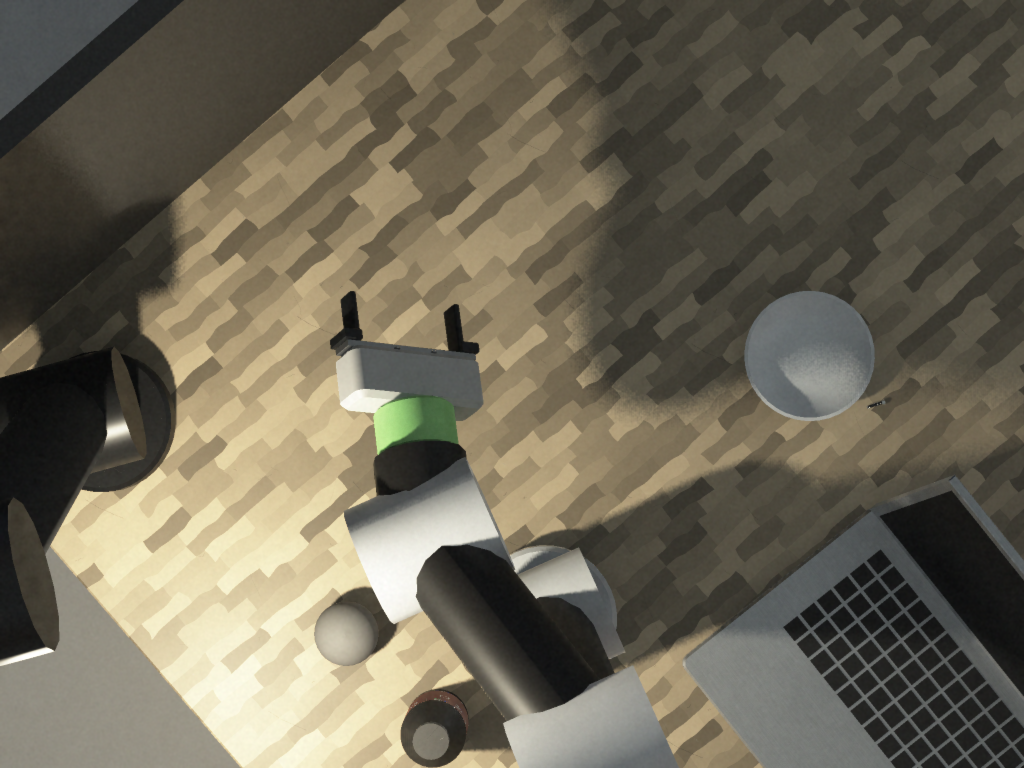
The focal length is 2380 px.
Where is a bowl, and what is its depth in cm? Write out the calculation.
Position in the image: (809, 355)
Endpoints: (763, 310), (854, 401)
Size in pixels = √((854 − 763)² + (401 − 310)²) = 129 px
Actual size ≈ 11.5 cm
Depth = focal length × actual size / size in pixels = 2380 × 11.5 / 129 = 212.2 cm
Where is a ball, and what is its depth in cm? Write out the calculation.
Position in the image: (346, 633)
Endpoints: (316, 623), (376, 643)
Size in pixels = √((376 − 316)² + (643 − 623)²) = 63 px
Actual size ≈ 5.6 cm
Depth = focal length × actual size / size in pixels = 2380 × 5.6 / 63 = 211.6 cm
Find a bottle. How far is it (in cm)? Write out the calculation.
Position in the image: (434, 728)
Endpoints: (405, 718), (465, 738)
Size in pixels = √((465 − 405)² + (738 − 718)²) = 63 px
Actual size ≈ 5.3 cm
Depth = focal length × actual size / size in pixels = 2380 × 5.3 / 63 = 200.2 cm
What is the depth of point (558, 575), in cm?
199.0
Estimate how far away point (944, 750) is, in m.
2.111
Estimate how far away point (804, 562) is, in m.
2.118
